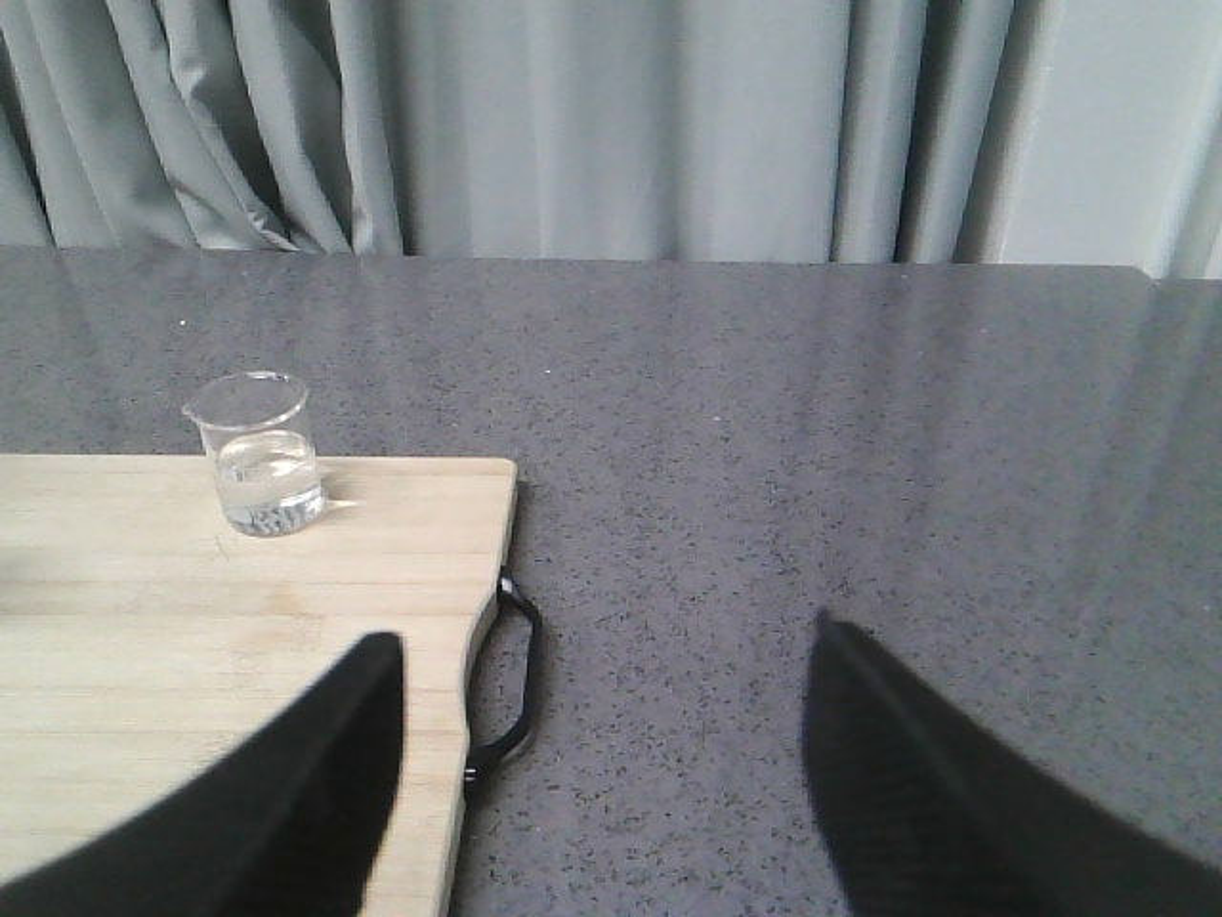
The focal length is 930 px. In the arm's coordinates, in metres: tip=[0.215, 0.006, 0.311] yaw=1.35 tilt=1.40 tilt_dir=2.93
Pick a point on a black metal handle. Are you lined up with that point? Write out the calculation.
Black metal handle: pixel (503, 677)
Where the gripper would land if it went straight down: below the picture
Gap right in the picture: about -0.053 m
Gap up in the picture: about 0.196 m
Picture right, in the arm's axes = (cos(yaw), sin(yaw)) = (cos(1.35), sin(1.35)) = (0.219, 0.976)
Picture up, in the arm's axes = (-sin(yaw), cos(yaw)) = (-0.976, 0.219)
Move = gap right * picture right + gap up * picture up = -0.053 * (0.219, 0.976) + 0.196 * (-0.976, 0.219) = (-0.203, -0.009) m
Target = tip + move = (0.215, 0.006) + (-0.203, -0.009) = (0.012, -0.003) m
Distance to move = sqrt((-0.203)^2 + (-0.009)^2) = 0.203 m
Lined up (within 0.02 m)? 0.203 >= 0.02, so no
